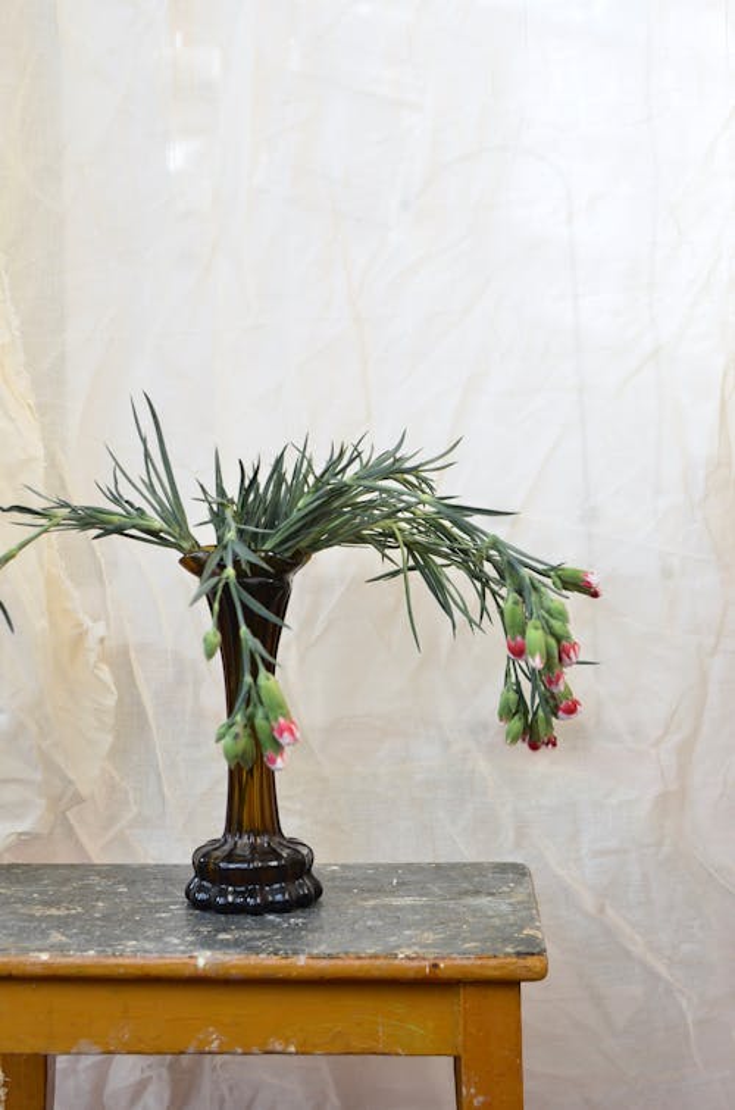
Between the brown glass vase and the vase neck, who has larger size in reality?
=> the brown glass vase
